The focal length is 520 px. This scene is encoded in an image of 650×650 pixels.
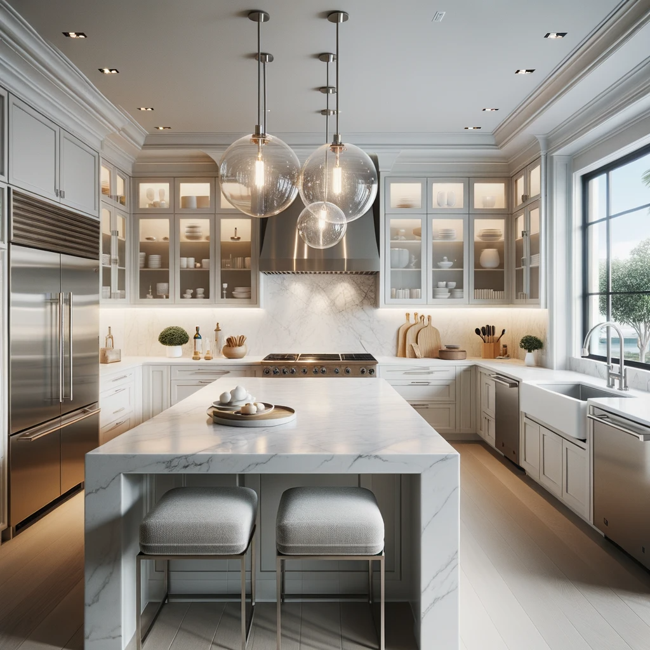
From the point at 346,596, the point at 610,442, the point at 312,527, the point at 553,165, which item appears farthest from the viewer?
the point at 553,165

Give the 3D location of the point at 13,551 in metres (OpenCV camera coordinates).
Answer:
(-1.74, 1.26, 2.91)

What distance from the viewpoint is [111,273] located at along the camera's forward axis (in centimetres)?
488

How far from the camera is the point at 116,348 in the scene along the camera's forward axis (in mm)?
5375

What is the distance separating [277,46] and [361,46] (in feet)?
1.69

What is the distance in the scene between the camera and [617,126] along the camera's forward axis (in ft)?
12.4

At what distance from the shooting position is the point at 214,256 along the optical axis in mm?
5395

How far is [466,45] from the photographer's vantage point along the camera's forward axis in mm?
3203

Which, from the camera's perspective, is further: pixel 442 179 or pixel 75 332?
pixel 442 179

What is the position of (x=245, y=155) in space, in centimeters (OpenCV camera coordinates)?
(-30, -65, 202)

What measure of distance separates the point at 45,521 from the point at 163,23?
311 cm

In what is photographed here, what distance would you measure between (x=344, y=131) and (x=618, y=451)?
3479 millimetres

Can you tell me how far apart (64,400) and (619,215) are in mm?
4259

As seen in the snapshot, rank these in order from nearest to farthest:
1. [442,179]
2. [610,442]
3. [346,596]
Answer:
[346,596] < [610,442] < [442,179]

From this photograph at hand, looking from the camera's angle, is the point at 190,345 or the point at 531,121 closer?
the point at 531,121

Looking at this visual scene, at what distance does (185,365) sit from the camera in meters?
5.14

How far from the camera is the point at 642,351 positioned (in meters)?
3.65

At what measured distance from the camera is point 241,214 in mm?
5340

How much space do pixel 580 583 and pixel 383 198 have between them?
12.6ft

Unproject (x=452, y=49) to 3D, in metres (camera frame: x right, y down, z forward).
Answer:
(0.79, -1.71, 3.25)

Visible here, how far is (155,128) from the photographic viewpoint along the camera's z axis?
4777 millimetres

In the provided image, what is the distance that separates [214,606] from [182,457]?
89 cm

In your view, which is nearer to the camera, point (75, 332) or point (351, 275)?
point (75, 332)
